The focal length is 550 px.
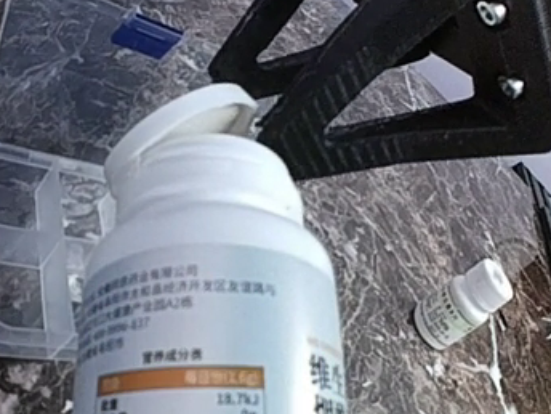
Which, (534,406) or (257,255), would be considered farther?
(534,406)

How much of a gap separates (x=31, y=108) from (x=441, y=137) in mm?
154

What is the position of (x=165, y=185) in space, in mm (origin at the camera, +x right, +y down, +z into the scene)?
(-20, -4, 98)

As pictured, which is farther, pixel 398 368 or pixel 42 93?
pixel 398 368

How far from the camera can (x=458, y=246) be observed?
0.40m

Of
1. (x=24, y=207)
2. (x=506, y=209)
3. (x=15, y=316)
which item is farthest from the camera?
(x=506, y=209)

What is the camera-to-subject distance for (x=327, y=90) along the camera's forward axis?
0.403 ft

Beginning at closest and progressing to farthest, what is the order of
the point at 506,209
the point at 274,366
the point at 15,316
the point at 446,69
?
the point at 274,366, the point at 15,316, the point at 506,209, the point at 446,69

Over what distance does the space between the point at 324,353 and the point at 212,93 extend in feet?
0.20

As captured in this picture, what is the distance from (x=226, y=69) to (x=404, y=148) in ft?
0.21

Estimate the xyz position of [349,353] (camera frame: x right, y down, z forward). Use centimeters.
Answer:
(3.4, 6.5, 24.0)

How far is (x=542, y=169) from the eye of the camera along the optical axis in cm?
73.9

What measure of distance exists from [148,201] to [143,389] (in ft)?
0.12

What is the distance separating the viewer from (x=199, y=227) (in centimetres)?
8.8

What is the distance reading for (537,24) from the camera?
111 millimetres

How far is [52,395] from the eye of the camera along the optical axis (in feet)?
0.46

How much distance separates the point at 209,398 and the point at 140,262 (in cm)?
2.6

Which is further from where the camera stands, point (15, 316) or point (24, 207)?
point (24, 207)

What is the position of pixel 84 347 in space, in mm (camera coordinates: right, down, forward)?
(-31, 24, 86)

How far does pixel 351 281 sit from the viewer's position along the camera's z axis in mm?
275

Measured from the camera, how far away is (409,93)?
21.81 inches

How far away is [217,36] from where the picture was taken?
34.4cm

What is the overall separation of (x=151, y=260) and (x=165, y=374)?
19 millimetres
